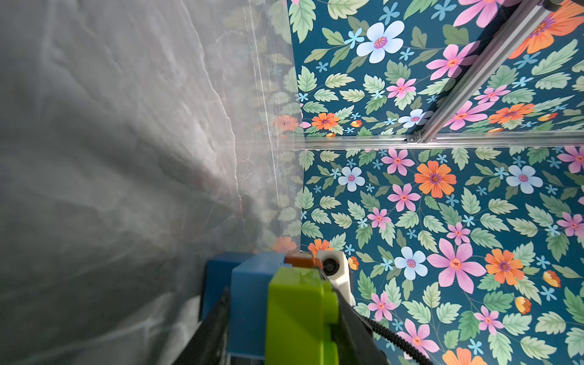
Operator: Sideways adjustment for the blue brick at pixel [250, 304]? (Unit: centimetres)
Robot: My estimate is 1.2 cm left.
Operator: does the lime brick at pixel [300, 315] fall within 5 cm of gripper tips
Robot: yes
